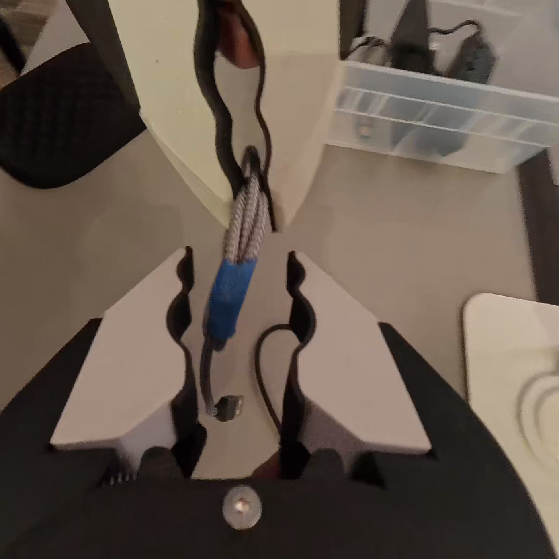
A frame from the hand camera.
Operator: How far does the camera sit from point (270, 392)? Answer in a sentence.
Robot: From the lens, point (270, 392) is about 27.6 centimetres away.
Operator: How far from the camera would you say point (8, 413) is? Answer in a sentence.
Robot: Point (8, 413) lies at roughly 6.0 centimetres from the camera.
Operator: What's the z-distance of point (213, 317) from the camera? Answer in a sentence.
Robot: Along the camera's viewing axis, point (213, 317) is 10.3 centimetres out.
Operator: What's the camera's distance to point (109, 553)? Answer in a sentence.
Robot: From where the picture was taken, point (109, 553) is about 4.1 centimetres away.
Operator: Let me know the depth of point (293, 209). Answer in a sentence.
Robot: Point (293, 209) has a depth from the camera of 11.7 centimetres.
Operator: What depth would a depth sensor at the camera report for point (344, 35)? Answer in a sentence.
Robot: In this image, the depth of point (344, 35) is roughly 9.2 centimetres.
